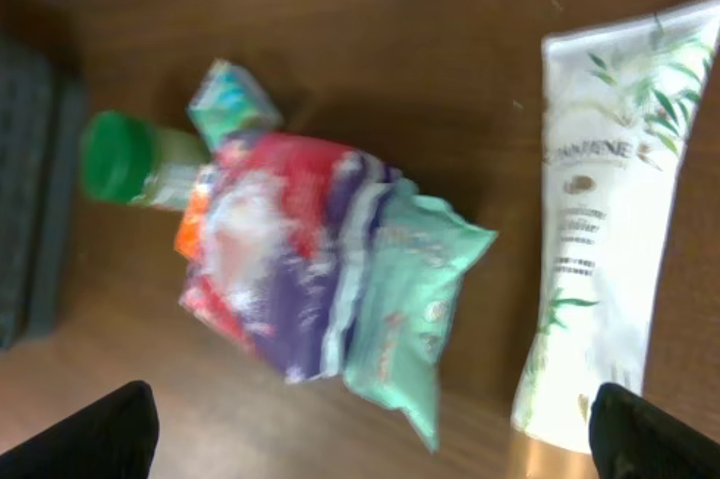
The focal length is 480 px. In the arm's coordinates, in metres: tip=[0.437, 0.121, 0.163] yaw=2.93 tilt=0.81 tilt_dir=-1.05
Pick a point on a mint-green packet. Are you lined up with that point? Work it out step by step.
Mint-green packet: pixel (428, 245)
Going straight down, the gripper lands at: (538, 354)
Gap right in the picture ~ -0.052 m
Gap up in the picture ~ 0.048 m
Picture right, in the arm's axes = (cos(yaw), sin(yaw)) = (cos(2.93), sin(2.93)) = (-0.978, 0.210)
Picture up, in the arm's axes = (-sin(yaw), cos(yaw)) = (-0.210, -0.978)
Move = gap right * picture right + gap up * picture up = -0.052 * (-0.978, 0.210) + 0.048 * (-0.210, -0.978) = (0.041, -0.058) m
Target = tip + move = (0.437, 0.121) + (0.041, -0.058) = (0.478, 0.063) m
Length of the move = sqrt(0.041**2 + (-0.058)**2) = 0.071 m
Lined up (within 0.02 m)? 0.071 >= 0.02, so no
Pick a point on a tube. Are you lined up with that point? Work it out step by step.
Tube: pixel (628, 68)
Going straight down, the gripper lands at: (538, 354)
Gap right in the picture ~ 0.038 m
Gap up in the picture ~ 0.120 m
Picture right, in the arm's axes = (cos(yaw), sin(yaw)) = (cos(2.93), sin(2.93)) = (-0.978, 0.210)
Picture up, in the arm's axes = (-sin(yaw), cos(yaw)) = (-0.210, -0.978)
Move = gap right * picture right + gap up * picture up = 0.038 * (-0.978, 0.210) + 0.120 * (-0.210, -0.978) = (-0.062, -0.109) m
Target = tip + move = (0.437, 0.121) + (-0.062, -0.109) = (0.375, 0.012) m
Length of the move = sqrt((-0.062)**2 + (-0.109)**2) = 0.125 m
Lined up (within 0.02 m)? 0.125 >= 0.02, so no
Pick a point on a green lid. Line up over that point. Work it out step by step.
Green lid: pixel (116, 139)
Going straight down, the gripper lands at: (538, 354)
Gap right in the picture ~ -0.281 m
Gap up in the picture ~ 0.134 m
Picture right, in the arm's axes = (cos(yaw), sin(yaw)) = (cos(2.93), sin(2.93)) = (-0.978, 0.210)
Picture up, in the arm's axes = (-sin(yaw), cos(yaw)) = (-0.210, -0.978)
Move = gap right * picture right + gap up * picture up = -0.281 * (-0.978, 0.210) + 0.134 * (-0.210, -0.978) = (0.247, -0.190) m
Target = tip + move = (0.437, 0.121) + (0.247, -0.190) = (0.684, -0.069) m
Length of the move = sqrt(0.247**2 + (-0.190)**2) = 0.312 m
Lined up before moving (within 0.02 m)? 0.312 >= 0.02, so no
